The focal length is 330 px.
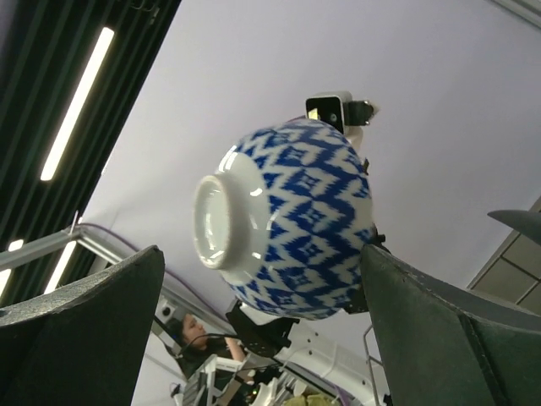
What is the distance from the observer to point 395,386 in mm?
109

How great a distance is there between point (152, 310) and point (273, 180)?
0.074 meters

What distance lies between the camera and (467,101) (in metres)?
0.750

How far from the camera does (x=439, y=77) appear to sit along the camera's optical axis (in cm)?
74.7

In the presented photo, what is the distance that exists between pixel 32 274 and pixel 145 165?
3040 millimetres

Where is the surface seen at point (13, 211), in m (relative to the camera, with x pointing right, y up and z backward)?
(-2.228, -0.053, -2.833)

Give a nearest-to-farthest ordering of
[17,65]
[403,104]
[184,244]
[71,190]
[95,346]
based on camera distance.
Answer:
1. [95,346]
2. [403,104]
3. [184,244]
4. [17,65]
5. [71,190]

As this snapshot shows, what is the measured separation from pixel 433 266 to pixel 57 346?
0.905 m

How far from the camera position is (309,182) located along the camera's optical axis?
145mm

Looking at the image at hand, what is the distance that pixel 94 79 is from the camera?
279.3cm

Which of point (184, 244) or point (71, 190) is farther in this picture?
point (71, 190)

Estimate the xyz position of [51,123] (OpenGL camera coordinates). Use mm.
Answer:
(-1813, 677, -2707)

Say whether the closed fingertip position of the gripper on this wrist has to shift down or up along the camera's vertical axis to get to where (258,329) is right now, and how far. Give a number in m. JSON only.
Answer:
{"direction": "down", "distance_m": 0.181}

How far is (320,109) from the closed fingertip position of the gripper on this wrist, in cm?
21.1

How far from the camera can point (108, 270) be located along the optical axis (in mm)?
109

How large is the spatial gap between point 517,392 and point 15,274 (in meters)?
3.807

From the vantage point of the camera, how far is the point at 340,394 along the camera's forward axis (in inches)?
34.77

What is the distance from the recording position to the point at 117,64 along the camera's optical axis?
2.902 m

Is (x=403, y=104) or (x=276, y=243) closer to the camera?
(x=276, y=243)

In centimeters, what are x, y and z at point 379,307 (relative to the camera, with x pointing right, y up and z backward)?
(4.1, -3.8, -12.4)

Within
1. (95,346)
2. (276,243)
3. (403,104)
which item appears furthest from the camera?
(403,104)

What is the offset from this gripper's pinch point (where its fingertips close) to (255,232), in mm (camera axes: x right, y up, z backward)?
(-3, 8, 0)

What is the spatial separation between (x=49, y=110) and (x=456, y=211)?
3.011 meters

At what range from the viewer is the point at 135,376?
4.56 inches

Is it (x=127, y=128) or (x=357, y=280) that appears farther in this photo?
(x=127, y=128)

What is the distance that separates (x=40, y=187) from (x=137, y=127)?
105.09 inches

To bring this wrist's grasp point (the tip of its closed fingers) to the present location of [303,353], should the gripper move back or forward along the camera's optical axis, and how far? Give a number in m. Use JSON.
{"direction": "forward", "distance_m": 0.406}
